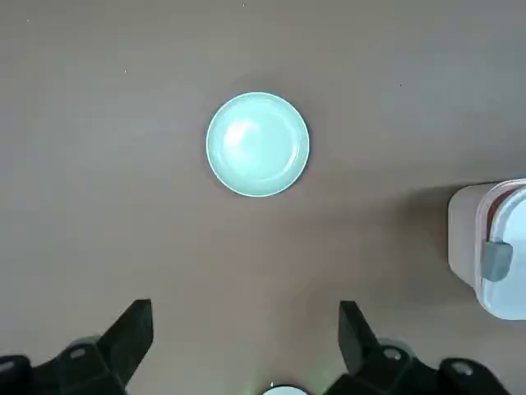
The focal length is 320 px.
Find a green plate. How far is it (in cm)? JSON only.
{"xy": [257, 143], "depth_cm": 63.4}
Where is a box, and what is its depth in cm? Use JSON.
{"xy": [468, 248], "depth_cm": 56.7}
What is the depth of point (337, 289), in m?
0.69
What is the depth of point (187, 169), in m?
0.65
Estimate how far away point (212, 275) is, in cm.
68.9
